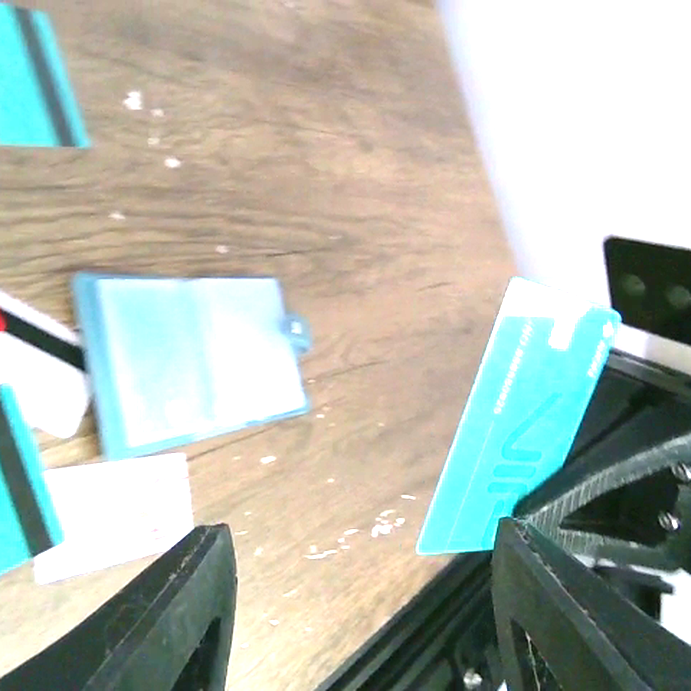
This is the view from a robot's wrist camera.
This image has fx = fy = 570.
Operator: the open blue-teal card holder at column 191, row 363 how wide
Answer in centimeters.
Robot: About 10.2 cm.
